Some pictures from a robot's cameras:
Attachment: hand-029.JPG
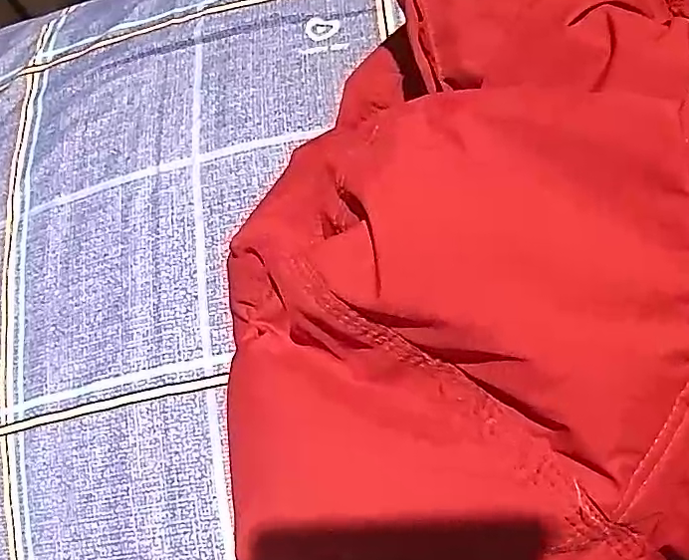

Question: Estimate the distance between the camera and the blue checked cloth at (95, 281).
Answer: approximately 406 millimetres

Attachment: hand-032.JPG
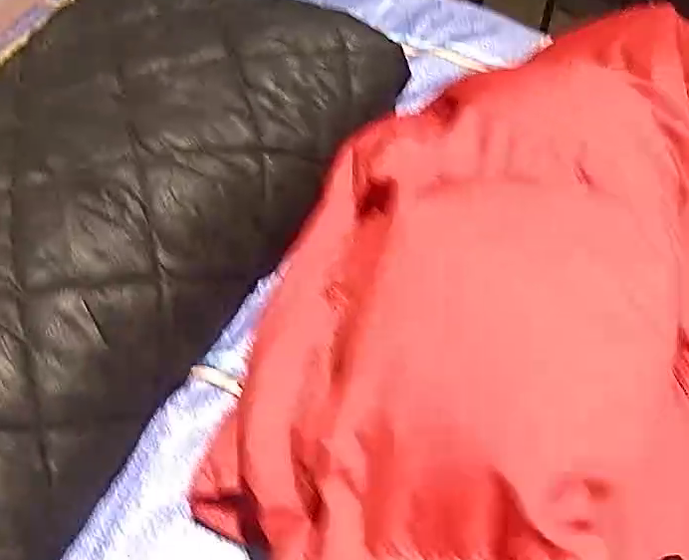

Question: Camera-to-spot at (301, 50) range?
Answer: approximately 408 millimetres

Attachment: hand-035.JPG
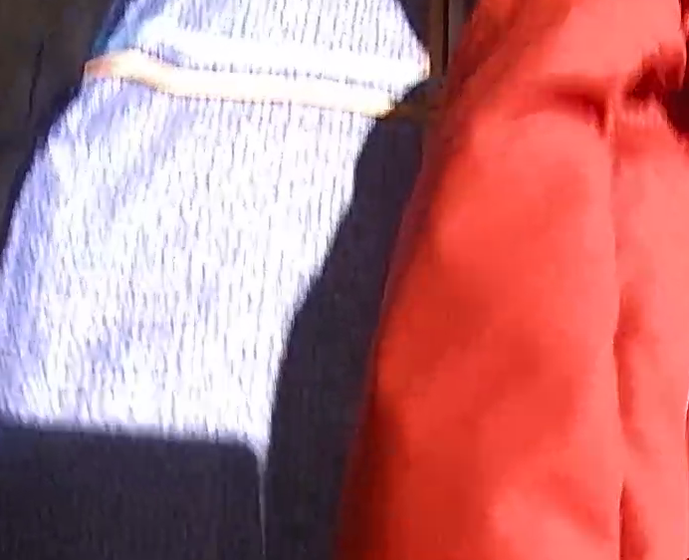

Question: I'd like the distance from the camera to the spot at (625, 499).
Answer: approximately 84 millimetres

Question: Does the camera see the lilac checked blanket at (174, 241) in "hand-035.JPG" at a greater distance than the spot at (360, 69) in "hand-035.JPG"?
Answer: no

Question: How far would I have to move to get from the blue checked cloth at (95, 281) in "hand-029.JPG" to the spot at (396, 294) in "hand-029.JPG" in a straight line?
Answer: approximately 279 millimetres

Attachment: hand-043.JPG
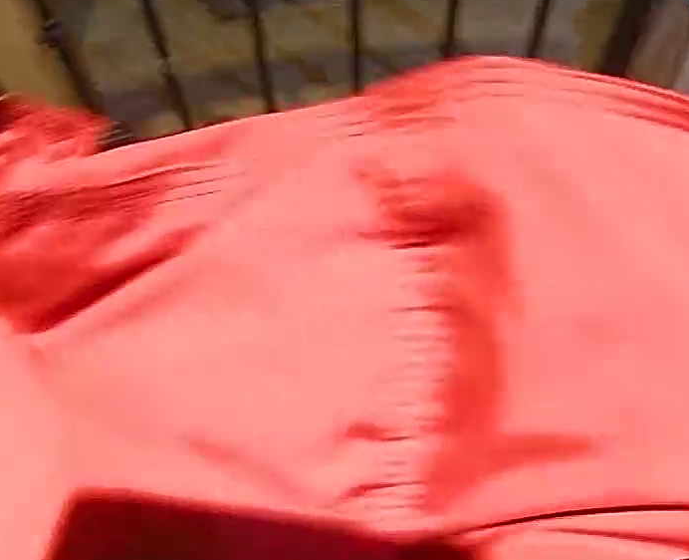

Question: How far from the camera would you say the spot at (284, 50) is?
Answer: approximately 1013 millimetres

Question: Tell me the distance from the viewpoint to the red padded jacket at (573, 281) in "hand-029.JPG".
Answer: approximately 193 millimetres

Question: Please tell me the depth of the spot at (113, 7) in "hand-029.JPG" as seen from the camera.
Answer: approximately 517 millimetres

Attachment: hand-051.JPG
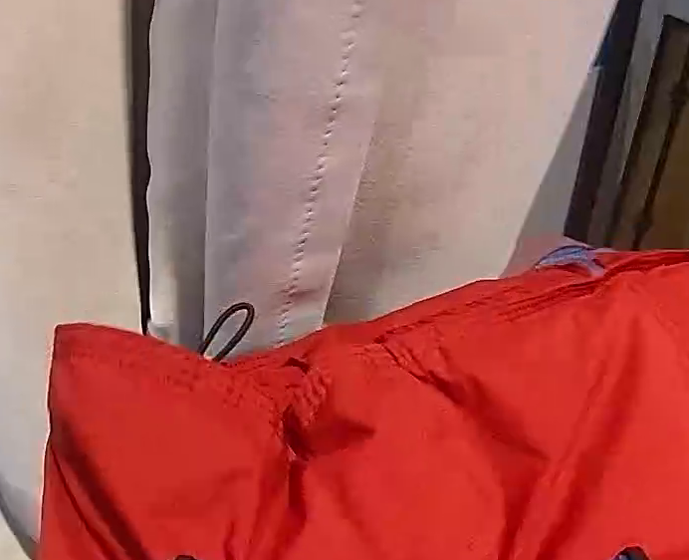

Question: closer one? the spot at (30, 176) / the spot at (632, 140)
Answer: the spot at (30, 176)

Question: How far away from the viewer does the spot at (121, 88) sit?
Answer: approximately 218 millimetres

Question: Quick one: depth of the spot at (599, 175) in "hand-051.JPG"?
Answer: approximately 1162 millimetres

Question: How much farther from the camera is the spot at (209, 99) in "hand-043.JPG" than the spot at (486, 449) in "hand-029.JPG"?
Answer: 773 millimetres

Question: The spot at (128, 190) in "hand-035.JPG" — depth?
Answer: approximately 176 millimetres

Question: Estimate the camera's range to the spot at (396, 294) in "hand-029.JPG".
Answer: approximately 204 millimetres

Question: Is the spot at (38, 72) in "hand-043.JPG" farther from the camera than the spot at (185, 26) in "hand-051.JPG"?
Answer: yes

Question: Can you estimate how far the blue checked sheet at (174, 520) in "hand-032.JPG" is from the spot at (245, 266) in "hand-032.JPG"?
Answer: approximately 156 millimetres

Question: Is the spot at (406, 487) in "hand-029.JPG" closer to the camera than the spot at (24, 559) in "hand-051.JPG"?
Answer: yes

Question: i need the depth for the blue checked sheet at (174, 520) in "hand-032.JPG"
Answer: approximately 328 millimetres

